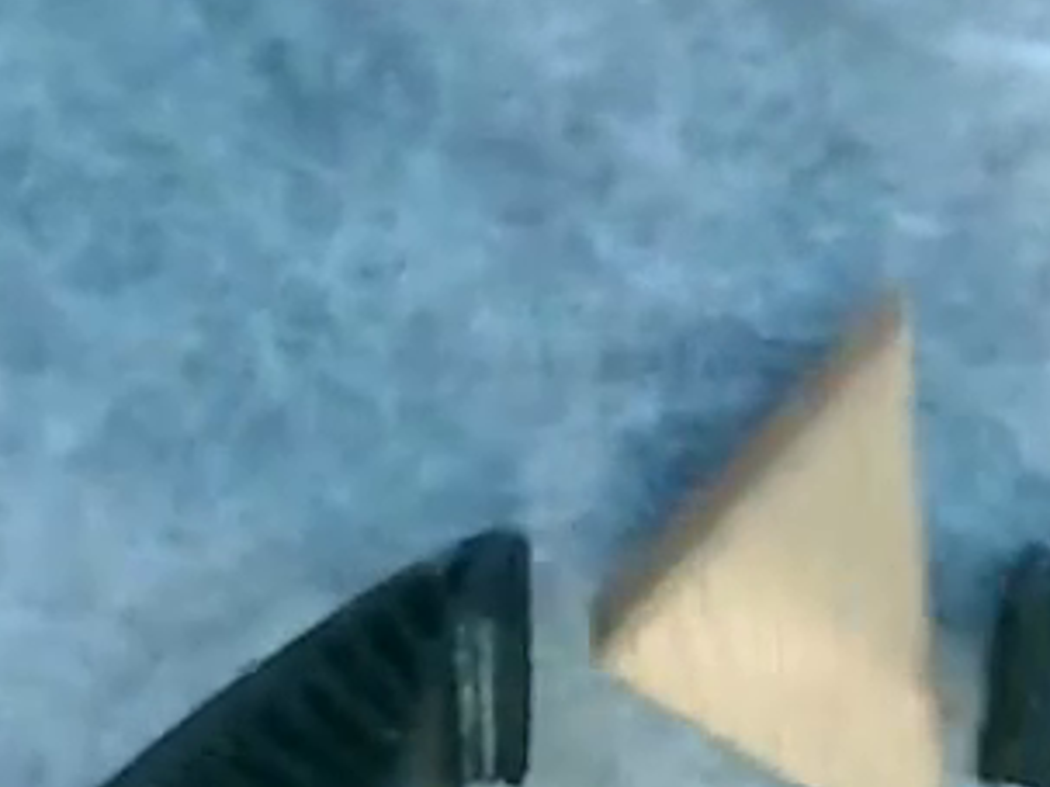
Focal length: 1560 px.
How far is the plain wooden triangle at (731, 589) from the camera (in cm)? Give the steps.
Actual span ≈ 2.3 cm
Opposite edges: (600, 600), (925, 574)
Span in pixels = √((925 - 600)² + (600 - 574)²) = 326 px
Distance = focal length · actual span / span in pixels = 1560 · 2.3 / 326 = 11.0 cm
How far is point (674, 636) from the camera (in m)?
0.10
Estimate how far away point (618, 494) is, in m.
0.11
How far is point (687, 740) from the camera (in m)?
0.13
